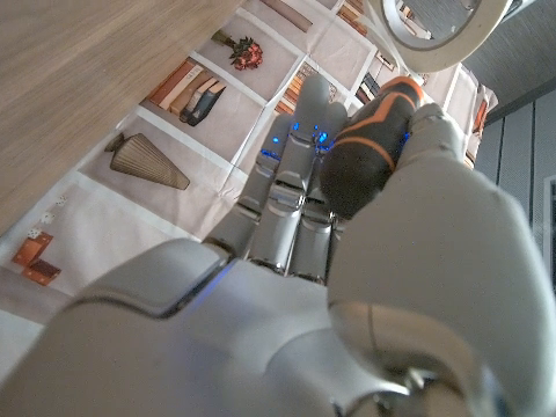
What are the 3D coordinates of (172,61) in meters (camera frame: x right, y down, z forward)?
(-0.196, -0.258, 0.542)

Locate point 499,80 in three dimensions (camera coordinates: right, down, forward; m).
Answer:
(1.750, -0.940, 1.806)

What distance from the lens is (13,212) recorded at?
41.1 cm

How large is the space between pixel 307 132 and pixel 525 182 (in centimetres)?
215.4

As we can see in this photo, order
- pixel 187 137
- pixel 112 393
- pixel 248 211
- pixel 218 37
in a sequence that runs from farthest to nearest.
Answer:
pixel 218 37 > pixel 187 137 > pixel 248 211 > pixel 112 393

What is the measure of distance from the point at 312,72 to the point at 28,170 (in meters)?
0.570

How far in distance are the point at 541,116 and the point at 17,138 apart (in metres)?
2.581

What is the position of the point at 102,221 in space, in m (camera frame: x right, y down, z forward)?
(-0.273, 0.021, 0.463)

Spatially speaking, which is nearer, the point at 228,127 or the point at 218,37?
the point at 228,127

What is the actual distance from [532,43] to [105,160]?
8.086 ft

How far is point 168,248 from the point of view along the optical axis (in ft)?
0.250

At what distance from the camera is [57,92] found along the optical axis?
355mm

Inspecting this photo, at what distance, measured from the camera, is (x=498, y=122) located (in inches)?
75.26

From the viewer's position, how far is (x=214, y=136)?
552 millimetres

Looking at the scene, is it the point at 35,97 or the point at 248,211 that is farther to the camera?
the point at 35,97

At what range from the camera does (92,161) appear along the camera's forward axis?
48.0cm

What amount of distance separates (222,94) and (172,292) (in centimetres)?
57.8

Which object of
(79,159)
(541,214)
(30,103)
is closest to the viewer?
(30,103)

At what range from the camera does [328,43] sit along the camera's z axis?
0.720 metres

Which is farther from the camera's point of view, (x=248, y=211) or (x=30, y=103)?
(x=30, y=103)

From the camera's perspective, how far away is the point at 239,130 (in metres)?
0.571

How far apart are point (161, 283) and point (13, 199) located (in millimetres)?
455

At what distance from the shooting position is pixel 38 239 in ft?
1.423
